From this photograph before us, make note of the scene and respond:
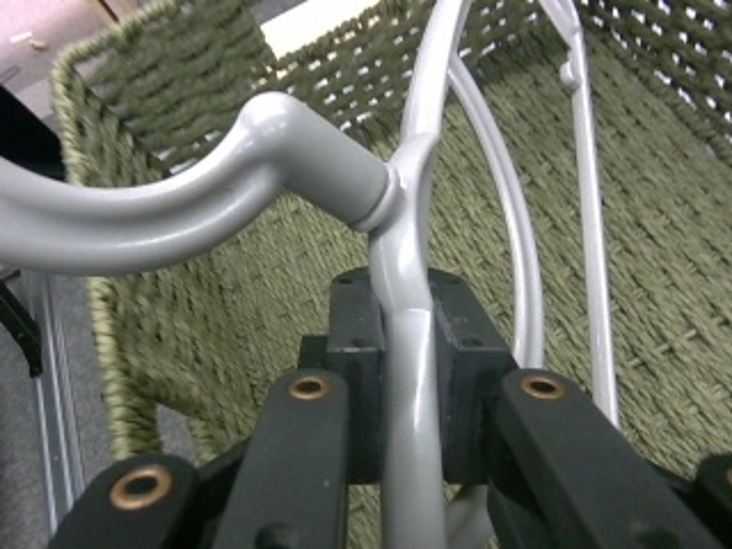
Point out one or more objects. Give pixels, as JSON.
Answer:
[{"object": "grey hanger", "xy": [408, 284]}]

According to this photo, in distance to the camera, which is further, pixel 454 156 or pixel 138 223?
pixel 454 156

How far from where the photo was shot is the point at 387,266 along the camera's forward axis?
92 mm

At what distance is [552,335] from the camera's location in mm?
216

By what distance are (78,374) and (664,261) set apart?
3.818ft

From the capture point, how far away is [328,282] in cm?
25.0

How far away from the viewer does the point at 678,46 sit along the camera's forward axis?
9.00 inches

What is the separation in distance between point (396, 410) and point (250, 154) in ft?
0.15

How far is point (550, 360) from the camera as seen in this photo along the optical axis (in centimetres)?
21.2

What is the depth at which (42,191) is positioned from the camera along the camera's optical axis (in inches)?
2.45

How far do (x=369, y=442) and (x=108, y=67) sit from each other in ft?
0.65

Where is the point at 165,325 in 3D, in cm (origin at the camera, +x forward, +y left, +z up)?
(17.4, 7.1, -1.8)

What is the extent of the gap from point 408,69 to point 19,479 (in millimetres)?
1151

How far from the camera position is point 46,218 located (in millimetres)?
63

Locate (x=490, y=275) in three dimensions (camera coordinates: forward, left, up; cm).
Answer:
(23.5, -5.8, -0.1)

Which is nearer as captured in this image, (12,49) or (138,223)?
(138,223)

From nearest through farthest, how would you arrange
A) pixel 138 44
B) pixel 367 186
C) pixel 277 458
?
pixel 277 458 < pixel 367 186 < pixel 138 44

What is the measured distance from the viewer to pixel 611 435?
0.204 ft
